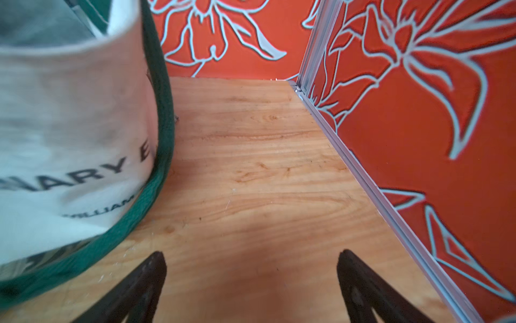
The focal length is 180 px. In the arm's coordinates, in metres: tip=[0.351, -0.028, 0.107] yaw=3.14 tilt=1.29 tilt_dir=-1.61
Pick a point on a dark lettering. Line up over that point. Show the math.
Dark lettering: pixel (81, 174)
Spot straight below the gripper: (242, 302)
Error right in the picture ≈ -0.098 m
Error up in the picture ≈ 0.032 m
Picture right, in the arm's axes = (cos(yaw), sin(yaw)) = (cos(3.14), sin(3.14)) = (-1.000, 0.002)
Picture up, in the arm's axes = (-sin(yaw), cos(yaw)) = (-0.002, -1.000)
Move = error right × picture right + error up × picture up = -0.098 × (-1.000, 0.002) + 0.032 × (-0.002, -1.000) = (0.098, -0.032) m
New position = tip + move = (0.351, -0.028) + (0.098, -0.032) = (0.449, -0.060) m
Distance to move = √(0.098² + (-0.032)²) = 0.103 m
Already lined up (within 0.02 m)? 0.103 ≥ 0.02, so no
